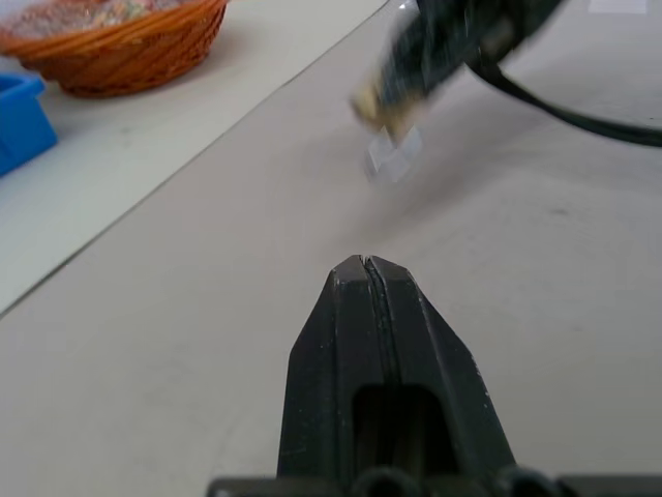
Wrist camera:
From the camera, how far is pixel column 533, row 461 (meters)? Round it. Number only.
0.15
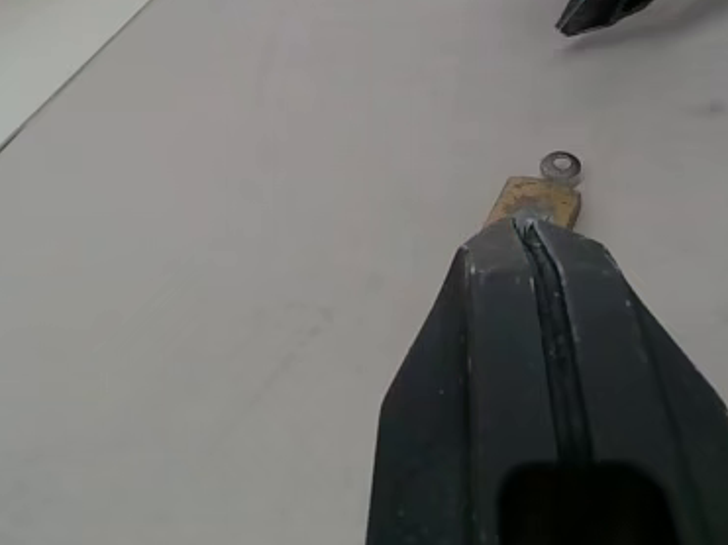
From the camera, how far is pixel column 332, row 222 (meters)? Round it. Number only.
0.24
